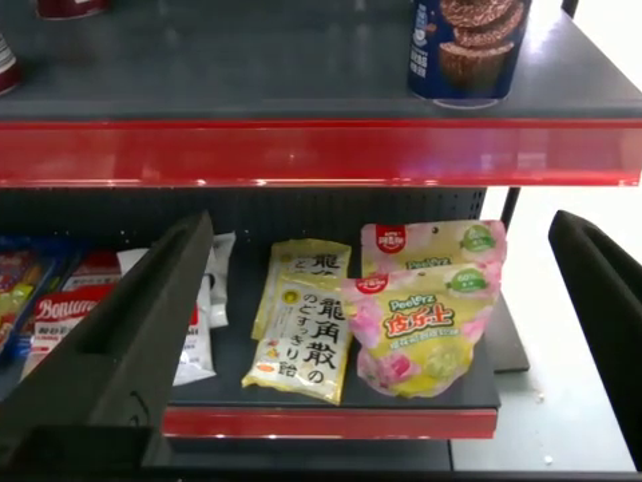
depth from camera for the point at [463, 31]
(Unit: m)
0.229 m.
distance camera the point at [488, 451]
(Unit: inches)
41.8 in.
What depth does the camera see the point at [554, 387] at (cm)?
114.5 cm.
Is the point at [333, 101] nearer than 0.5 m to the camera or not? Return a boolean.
True
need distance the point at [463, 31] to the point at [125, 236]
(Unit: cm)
71.5 cm.
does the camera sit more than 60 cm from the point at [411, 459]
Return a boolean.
True
